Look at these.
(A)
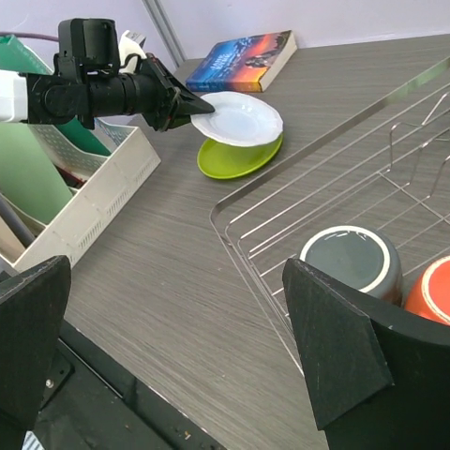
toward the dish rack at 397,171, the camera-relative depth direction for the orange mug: farther
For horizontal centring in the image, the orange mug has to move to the left.
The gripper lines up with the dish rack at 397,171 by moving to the right.
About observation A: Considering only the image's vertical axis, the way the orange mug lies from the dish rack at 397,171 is down.
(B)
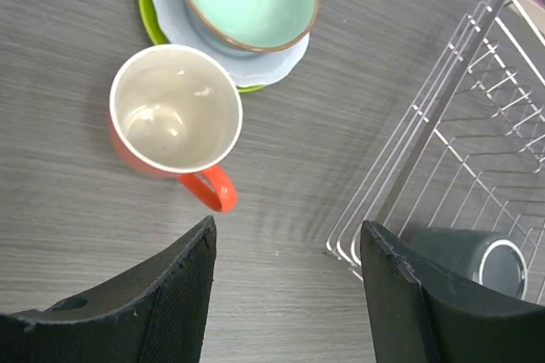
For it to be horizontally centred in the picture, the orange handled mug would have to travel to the right.
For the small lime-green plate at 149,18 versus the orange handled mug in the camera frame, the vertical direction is up.
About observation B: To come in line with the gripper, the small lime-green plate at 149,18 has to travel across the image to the right.
